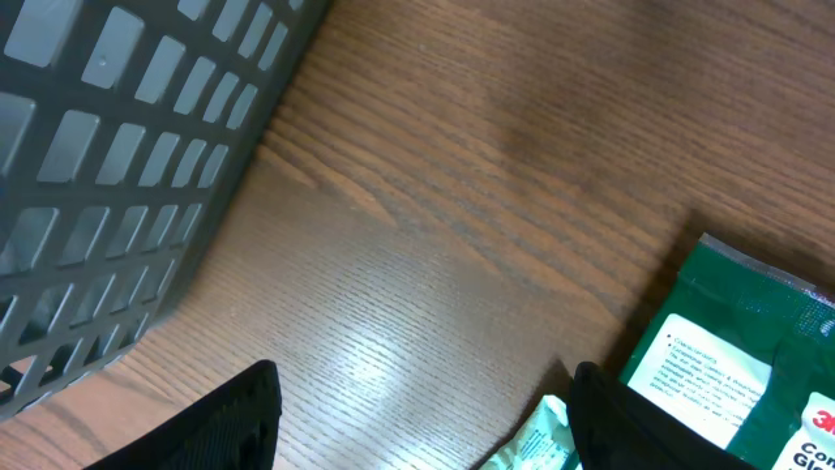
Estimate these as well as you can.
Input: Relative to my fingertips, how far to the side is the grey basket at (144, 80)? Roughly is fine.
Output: 0.10 m to the left
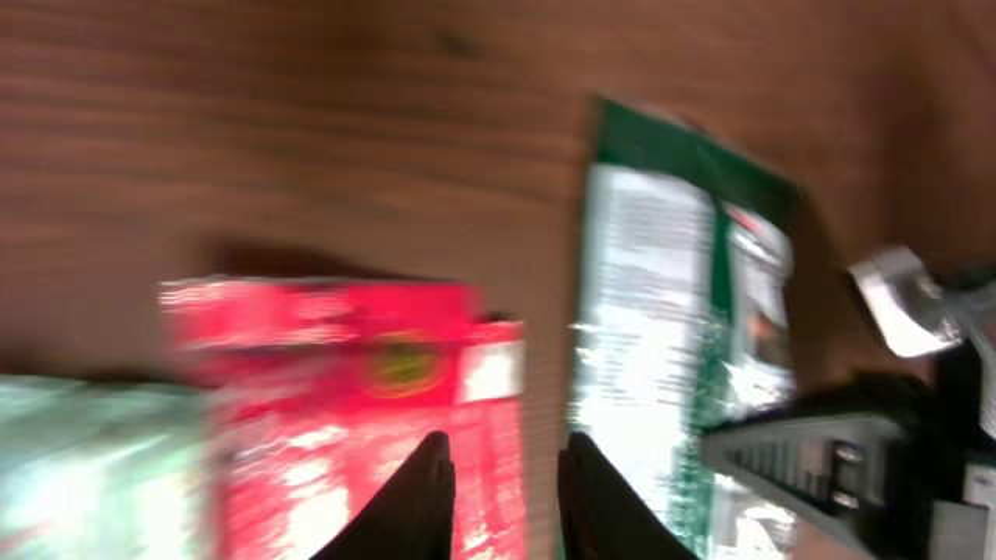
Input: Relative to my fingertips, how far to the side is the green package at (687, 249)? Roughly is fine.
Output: 0.10 m to the right
